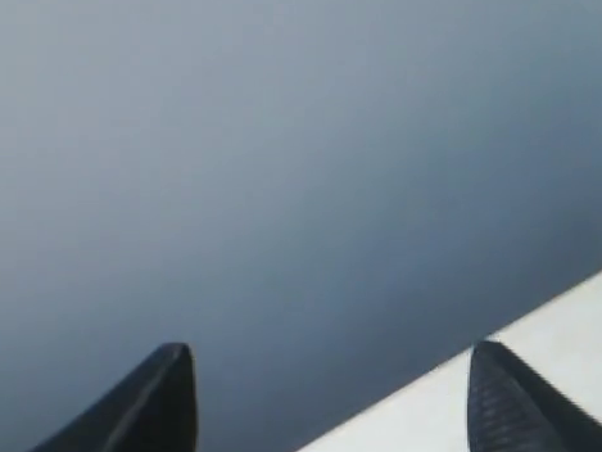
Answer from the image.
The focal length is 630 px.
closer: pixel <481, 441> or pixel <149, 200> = pixel <481, 441>
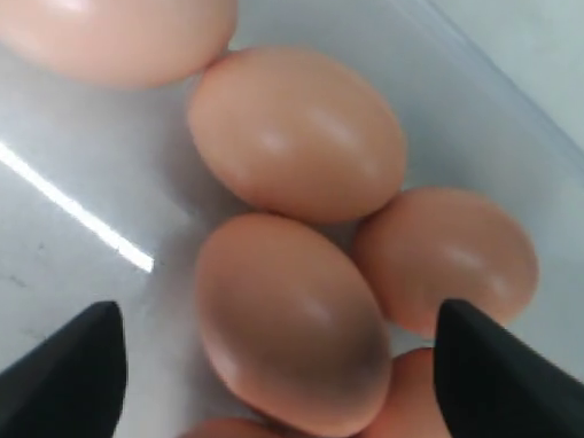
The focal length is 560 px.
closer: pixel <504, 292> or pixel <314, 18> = pixel <504, 292>
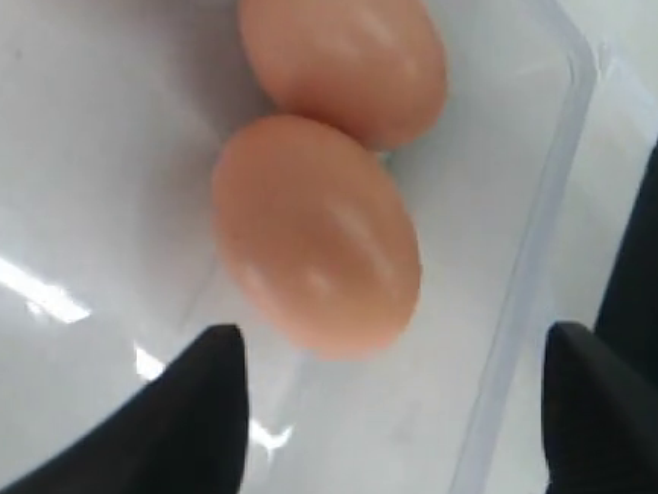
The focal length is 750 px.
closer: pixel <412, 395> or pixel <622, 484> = pixel <622, 484>
